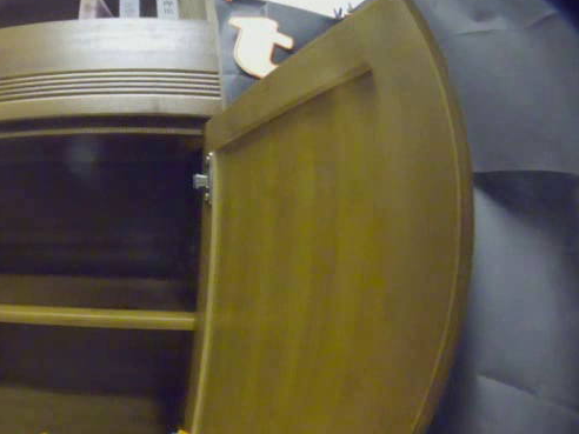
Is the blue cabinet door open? The cabinet door is open, but it is brown wood rather than blue.
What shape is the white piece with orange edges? A lowercase letter t
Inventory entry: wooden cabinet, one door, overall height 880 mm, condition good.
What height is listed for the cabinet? 880 mm
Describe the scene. A brown wooden cabinet stands with its door swung open to the right, showing a dark interior with a shelf. A metal hinge joins the door to the frame. Behind it is a dark grey, creased surface with a white and orange letter-shaped piece near the top.
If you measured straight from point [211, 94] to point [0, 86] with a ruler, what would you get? 17.4cm.
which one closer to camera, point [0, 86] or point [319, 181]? Point [319, 181].
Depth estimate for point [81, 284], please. 38.4cm.
